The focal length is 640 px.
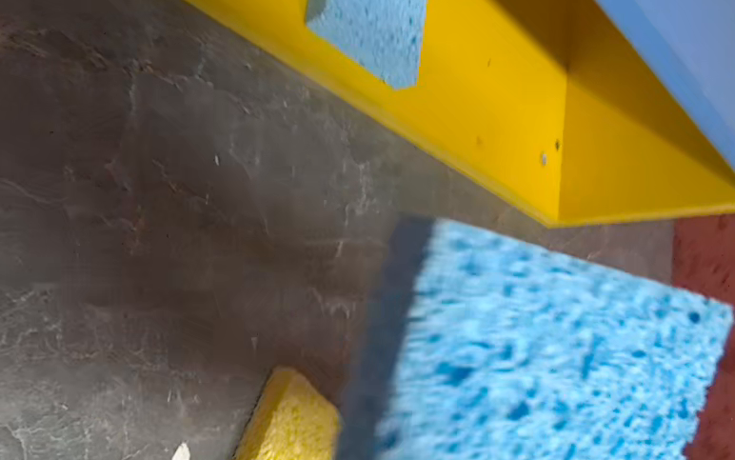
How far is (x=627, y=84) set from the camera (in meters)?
0.514

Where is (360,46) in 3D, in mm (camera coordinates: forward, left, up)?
(332, 7, 85)

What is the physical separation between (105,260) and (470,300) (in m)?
0.167

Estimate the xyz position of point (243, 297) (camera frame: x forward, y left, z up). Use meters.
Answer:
(0.290, 0.058, -0.029)

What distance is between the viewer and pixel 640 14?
0.890 ft

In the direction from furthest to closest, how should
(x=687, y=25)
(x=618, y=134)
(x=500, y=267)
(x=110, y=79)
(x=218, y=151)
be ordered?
(x=618, y=134) → (x=687, y=25) → (x=218, y=151) → (x=110, y=79) → (x=500, y=267)

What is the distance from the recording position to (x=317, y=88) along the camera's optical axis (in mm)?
340

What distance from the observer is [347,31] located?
323 mm

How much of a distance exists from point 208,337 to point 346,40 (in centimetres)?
15.2

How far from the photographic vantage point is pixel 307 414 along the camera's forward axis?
294mm

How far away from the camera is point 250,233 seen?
296 millimetres

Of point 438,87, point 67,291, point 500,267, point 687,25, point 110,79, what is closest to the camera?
point 500,267

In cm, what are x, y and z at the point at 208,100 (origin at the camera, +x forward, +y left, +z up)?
(28.2, 7.2, 5.4)

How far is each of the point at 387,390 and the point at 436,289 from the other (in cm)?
1.9

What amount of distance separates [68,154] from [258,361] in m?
0.123

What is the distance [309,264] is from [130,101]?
0.391 ft

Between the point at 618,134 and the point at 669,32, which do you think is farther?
the point at 618,134

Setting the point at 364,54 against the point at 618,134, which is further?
the point at 618,134

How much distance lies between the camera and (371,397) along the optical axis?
0.383ft

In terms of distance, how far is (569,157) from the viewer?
1.736ft

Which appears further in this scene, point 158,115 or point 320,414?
point 320,414

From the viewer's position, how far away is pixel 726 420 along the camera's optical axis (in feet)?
2.442

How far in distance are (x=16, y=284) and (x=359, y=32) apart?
0.200 m
